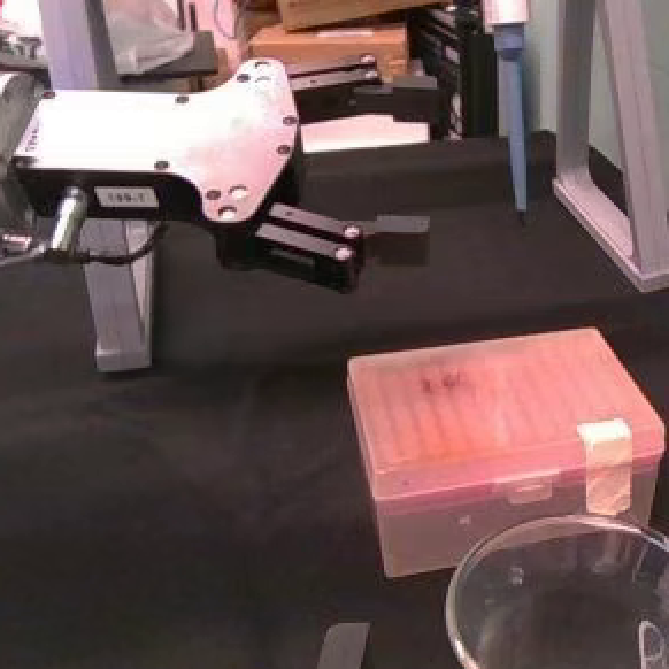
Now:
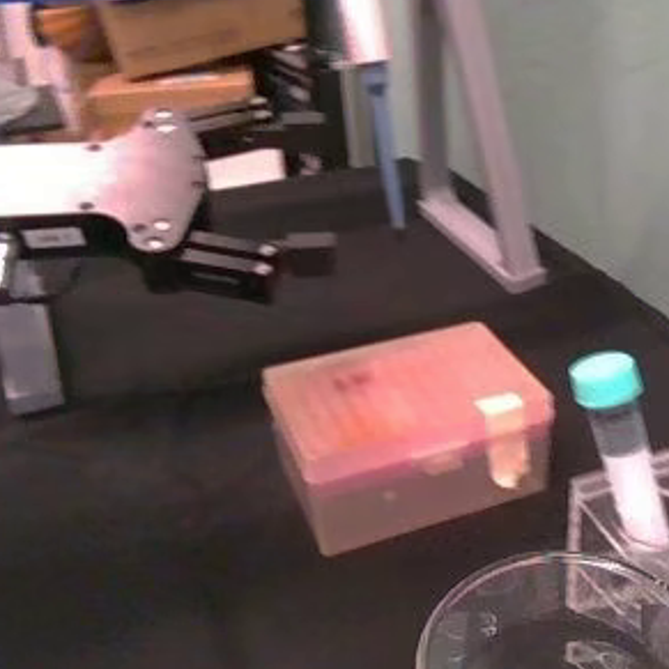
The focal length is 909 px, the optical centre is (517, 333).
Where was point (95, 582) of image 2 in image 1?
[143, 573]
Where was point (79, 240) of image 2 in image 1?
[152, 202]
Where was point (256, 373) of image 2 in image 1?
[344, 360]
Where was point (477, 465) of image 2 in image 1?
[569, 496]
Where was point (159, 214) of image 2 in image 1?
[238, 181]
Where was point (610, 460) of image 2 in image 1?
out of view
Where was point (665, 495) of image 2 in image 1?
out of view
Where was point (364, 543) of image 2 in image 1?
[434, 569]
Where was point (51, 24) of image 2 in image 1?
out of view
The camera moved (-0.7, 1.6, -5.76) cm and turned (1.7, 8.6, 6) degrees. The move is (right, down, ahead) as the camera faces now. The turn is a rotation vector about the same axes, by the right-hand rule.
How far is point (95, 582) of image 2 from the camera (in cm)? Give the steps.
Match in image 1: (143, 573)
Lens distortion: small
Without the rotation = (143, 573) rotated by (-1.7, -8.6, -6) degrees = (-1, 670)
Shift in x = -1 - 95 = -96 px
Pixels from centre = -1 - 517 = -518 px
Depth = (focal length × move right - pixels from centre × move ahead) / shift = (909 × (-0.7) - (-518) × (-5.76)) / (-96) = (-636.3 - 2983.68) / (-96) = -3619.98 / (-96) = 37.7 cm
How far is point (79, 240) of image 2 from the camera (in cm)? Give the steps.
Match in image 1: (152, 202)
Lens distortion: small
Without the rotation = (152, 202) rotated by (-1.7, -8.6, -6) degrees = (-28, 270)
Shift in x = -28 - 79 = -107 px
Pixels from centre = -28 - 517 = -545 px
Depth = (focal length × move right - pixels from centre × move ahead) / shift = (909 × (-0.7) - (-545) × (-5.76)) / (-107) = (-636.3 - 3139.2) / (-107) = -3775.5 / (-107) = 35.3 cm
